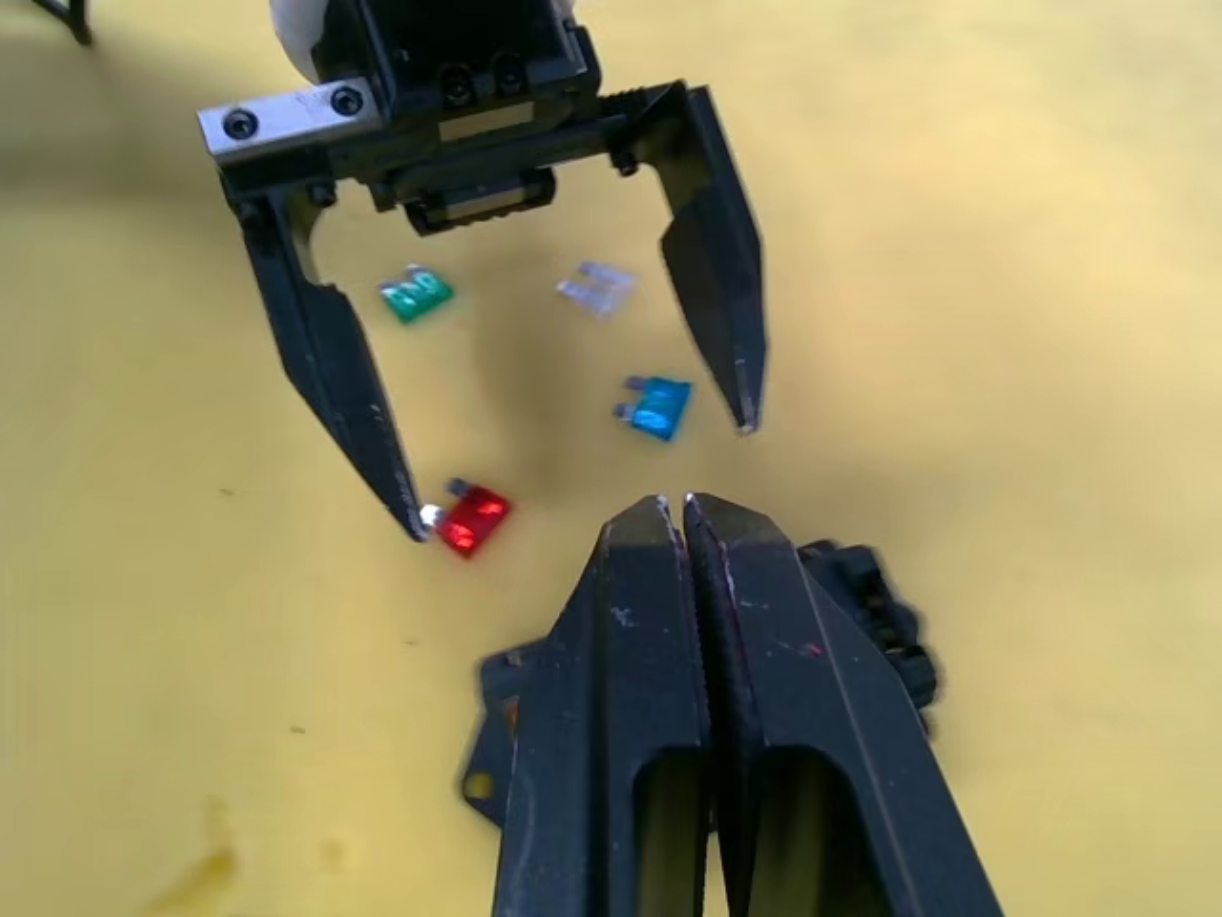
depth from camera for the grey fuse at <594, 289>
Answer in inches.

9.3 inches

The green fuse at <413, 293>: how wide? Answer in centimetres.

1.9 centimetres

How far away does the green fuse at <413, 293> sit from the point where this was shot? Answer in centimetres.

22.7 centimetres

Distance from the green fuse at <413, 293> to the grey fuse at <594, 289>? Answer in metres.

0.056 metres

